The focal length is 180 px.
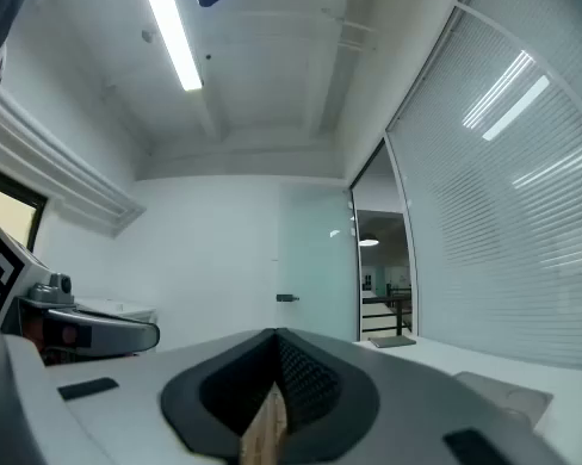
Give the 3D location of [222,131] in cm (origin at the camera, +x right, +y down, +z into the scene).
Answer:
(-97.1, -147.8, 232.4)

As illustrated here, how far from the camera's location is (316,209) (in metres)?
2.041

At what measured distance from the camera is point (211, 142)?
232.1 cm

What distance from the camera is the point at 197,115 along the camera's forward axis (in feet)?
6.230

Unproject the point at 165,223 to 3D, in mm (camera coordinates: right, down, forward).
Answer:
(-1493, -120, 1854)

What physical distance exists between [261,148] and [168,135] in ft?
4.934

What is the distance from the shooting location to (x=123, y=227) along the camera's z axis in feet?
5.836

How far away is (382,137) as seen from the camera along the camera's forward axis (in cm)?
135.5

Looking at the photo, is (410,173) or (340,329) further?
(340,329)

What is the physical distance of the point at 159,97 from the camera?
1664mm

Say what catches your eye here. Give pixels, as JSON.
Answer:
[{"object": "box", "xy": [502, 392]}]

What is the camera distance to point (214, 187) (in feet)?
6.681

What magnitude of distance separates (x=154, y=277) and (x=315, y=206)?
201.4cm

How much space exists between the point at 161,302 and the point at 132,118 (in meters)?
2.567

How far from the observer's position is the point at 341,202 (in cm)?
210.3

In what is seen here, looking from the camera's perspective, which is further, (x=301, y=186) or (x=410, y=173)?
(x=301, y=186)

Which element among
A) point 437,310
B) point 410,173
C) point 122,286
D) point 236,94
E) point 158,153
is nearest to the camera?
point 437,310

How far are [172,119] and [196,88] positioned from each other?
91.0 centimetres
